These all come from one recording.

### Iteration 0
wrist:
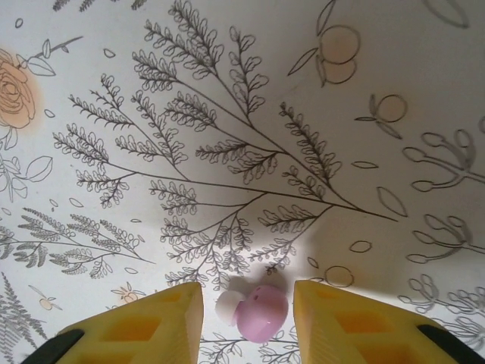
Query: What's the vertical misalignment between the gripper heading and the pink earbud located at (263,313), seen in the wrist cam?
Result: 0.9 centimetres down

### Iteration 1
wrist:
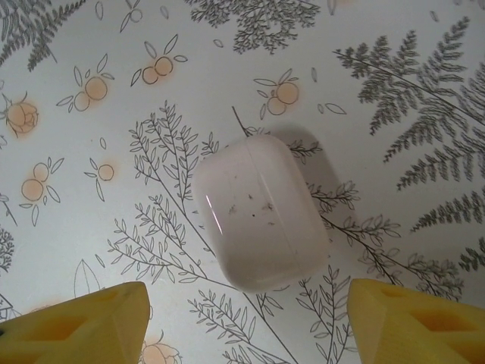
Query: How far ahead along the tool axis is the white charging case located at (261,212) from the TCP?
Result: around 2.5 centimetres

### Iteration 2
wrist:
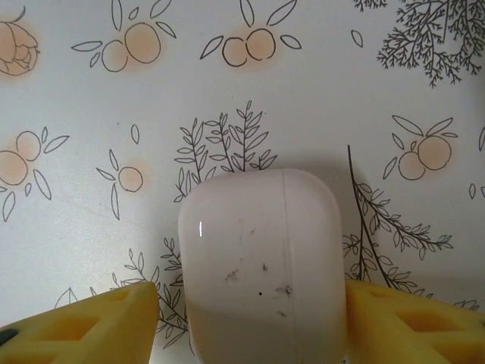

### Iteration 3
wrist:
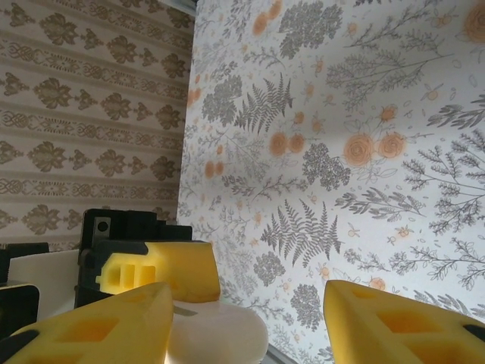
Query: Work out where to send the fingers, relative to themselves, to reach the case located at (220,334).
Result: 0.9 centimetres to the left / 1.0 centimetres down / 0.7 centimetres back
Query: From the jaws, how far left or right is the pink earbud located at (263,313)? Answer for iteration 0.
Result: 0.5 centimetres to the right
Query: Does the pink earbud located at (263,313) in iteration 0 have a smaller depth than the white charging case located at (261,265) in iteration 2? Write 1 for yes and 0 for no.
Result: 0
